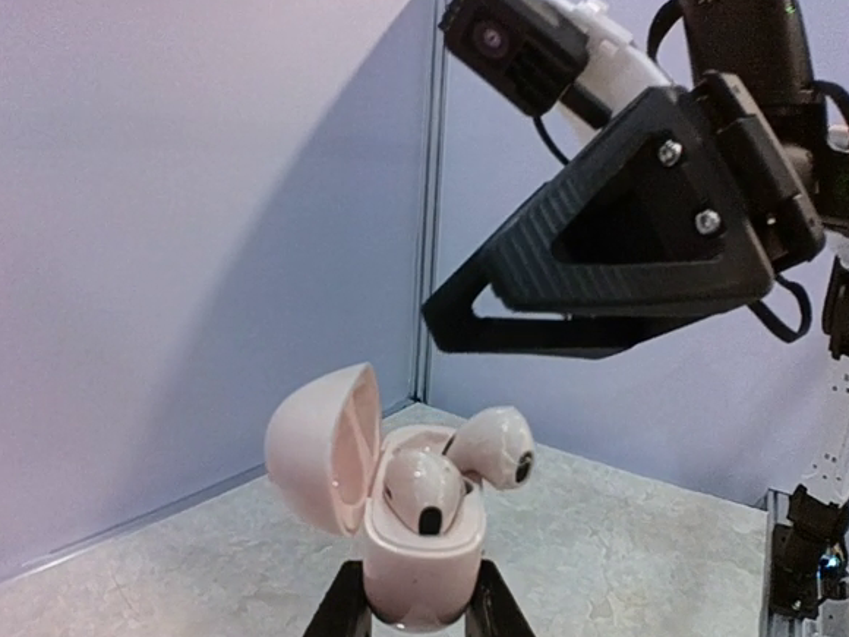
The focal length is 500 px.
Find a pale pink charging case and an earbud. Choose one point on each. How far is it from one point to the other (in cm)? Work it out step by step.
Pale pink charging case: pixel (327, 456), depth ≈ 7.3 cm
Earbud: pixel (425, 486), depth ≈ 7.7 cm
Offset across the image ≈ 1.6 cm
Depth offset = 7.7 - 7.3 = 0.4 cm
Total distance = sqrt(offset across the image^2 + depth offset^2) = sqrt(1.6^2 + 0.4^2) = 1.6 cm
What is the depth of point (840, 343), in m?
0.359
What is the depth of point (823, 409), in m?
0.604
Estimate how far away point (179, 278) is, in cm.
58.9
